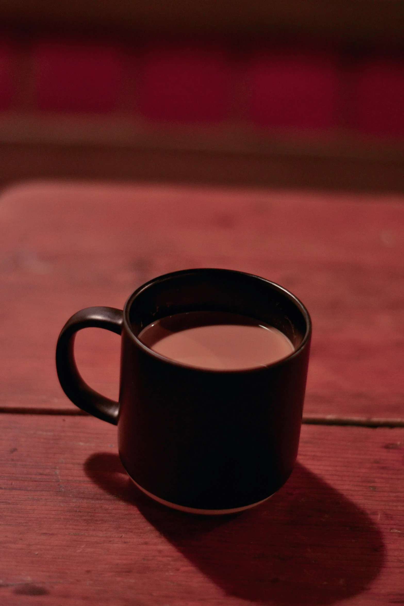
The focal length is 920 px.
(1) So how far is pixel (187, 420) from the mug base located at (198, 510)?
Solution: 4.8 cm
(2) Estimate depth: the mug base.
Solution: 41.4 cm
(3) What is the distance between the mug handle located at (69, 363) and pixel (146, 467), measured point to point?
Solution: 6.7 cm
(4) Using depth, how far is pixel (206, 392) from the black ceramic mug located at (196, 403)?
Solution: 0.7 cm
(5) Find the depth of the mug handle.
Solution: 44.4 cm
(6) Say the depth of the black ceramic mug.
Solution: 39.0 cm
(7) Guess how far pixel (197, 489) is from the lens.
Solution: 40.6 cm
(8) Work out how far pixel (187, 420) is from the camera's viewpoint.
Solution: 39.4 cm
